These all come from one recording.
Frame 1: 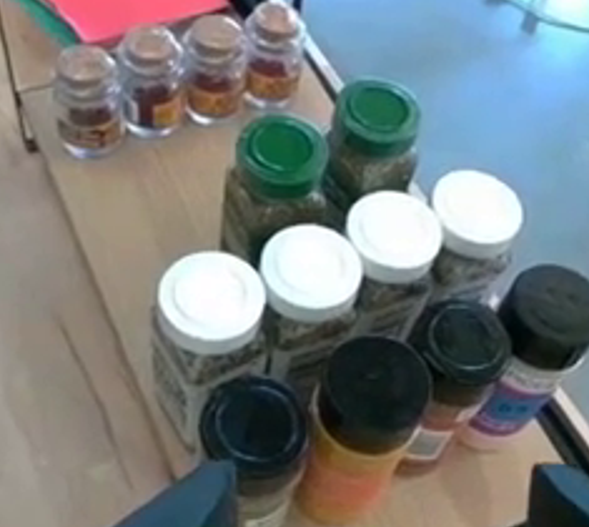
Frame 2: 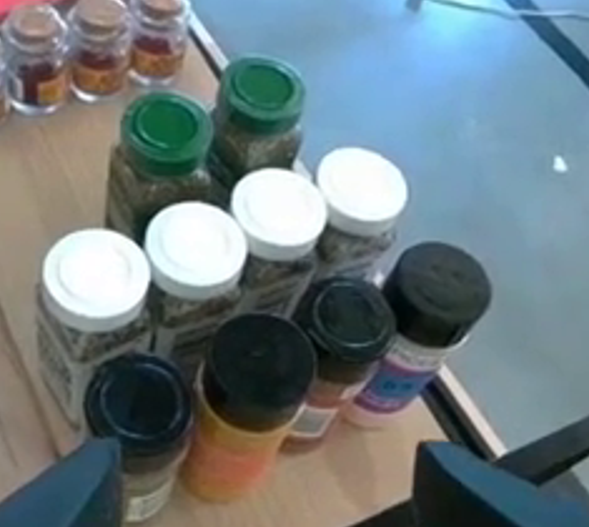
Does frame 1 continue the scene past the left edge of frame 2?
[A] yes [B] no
A
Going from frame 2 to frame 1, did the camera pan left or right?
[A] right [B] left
B
